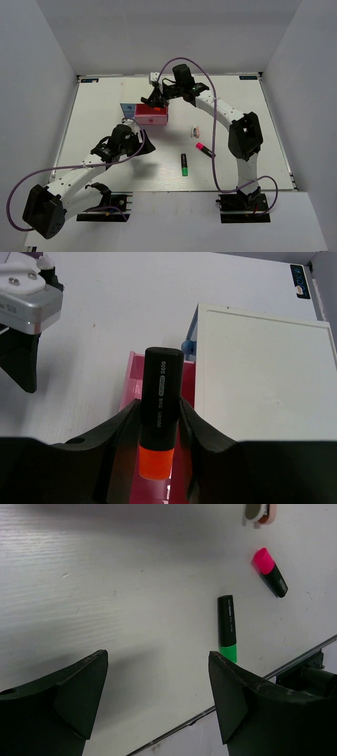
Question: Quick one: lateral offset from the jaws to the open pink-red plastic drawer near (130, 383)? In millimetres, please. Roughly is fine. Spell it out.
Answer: Left by thirty-six millimetres.

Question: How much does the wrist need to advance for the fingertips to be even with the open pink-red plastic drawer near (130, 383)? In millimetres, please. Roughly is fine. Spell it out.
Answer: Fifty-eight millimetres.

